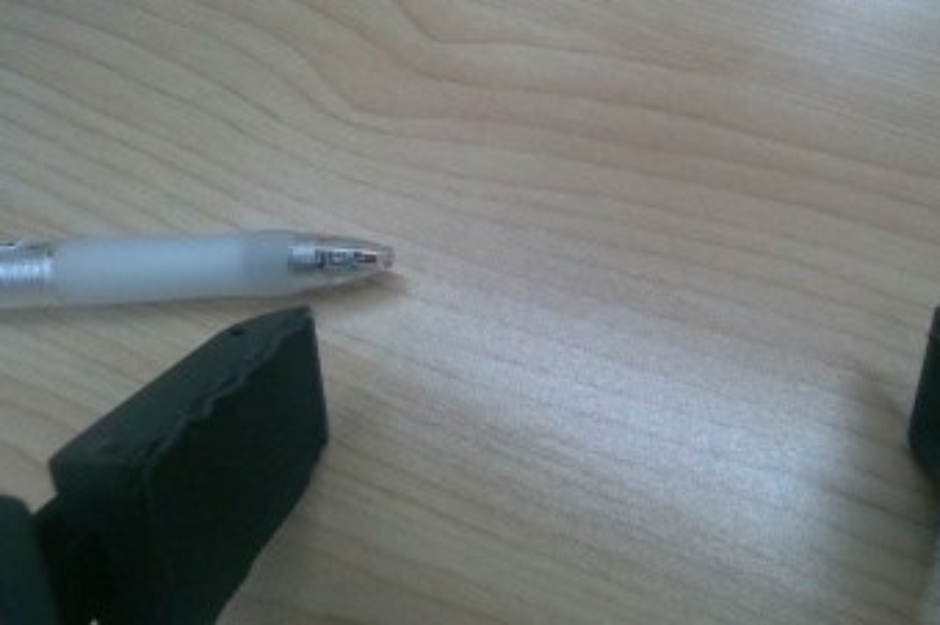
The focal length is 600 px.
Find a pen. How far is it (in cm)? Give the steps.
Position in the image: (134, 269)
Edge pixels: (183, 236), (185, 297)
Apparent size = √((185 - 183)² + (297 - 236)²) = 61 px
True size ≈ 1.0 cm
Depth = focal length · true size / apparent size = 600 · 1.0 / 61 = 9.8 cm
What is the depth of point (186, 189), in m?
0.118
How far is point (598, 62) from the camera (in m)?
0.133
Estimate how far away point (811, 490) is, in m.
0.093
